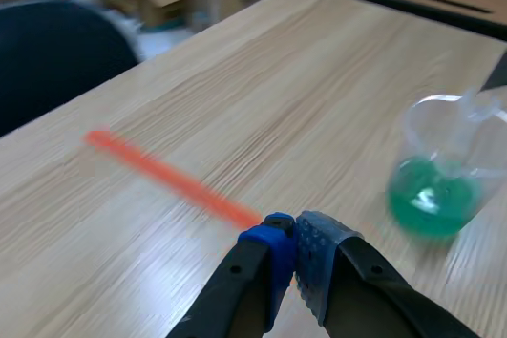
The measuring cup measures 12 cm across.
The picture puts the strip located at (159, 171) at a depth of 36 cm.
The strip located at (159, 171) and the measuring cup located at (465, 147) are 27 cm apart.
